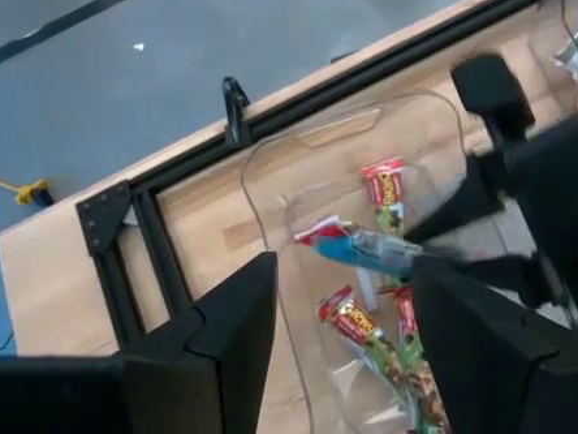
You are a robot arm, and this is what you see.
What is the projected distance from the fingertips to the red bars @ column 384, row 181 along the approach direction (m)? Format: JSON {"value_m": 0.278}
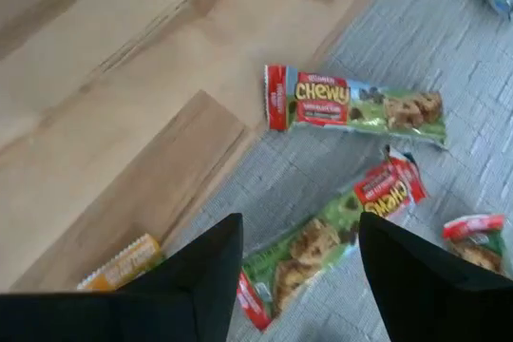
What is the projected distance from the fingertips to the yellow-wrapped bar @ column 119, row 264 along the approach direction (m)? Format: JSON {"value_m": 0.037}
